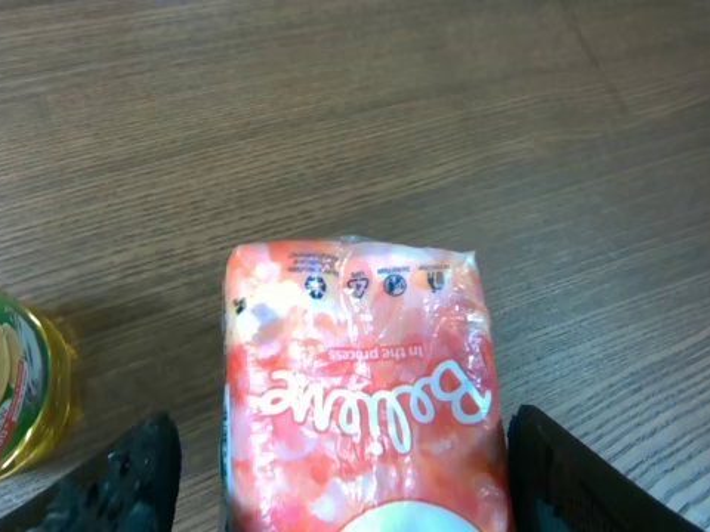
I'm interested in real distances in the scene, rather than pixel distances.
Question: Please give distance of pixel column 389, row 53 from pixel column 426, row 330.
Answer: About 22.1 cm.

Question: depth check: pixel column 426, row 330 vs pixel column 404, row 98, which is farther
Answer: It would be pixel column 404, row 98.

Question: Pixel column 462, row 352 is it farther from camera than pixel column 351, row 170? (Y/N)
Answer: N.

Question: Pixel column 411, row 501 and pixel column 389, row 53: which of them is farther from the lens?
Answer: Pixel column 389, row 53 is the more distant one.

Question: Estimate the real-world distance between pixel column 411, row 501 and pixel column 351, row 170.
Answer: Roughly 17.8 cm.

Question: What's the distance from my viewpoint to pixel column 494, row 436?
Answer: Depth: 9.2 cm.

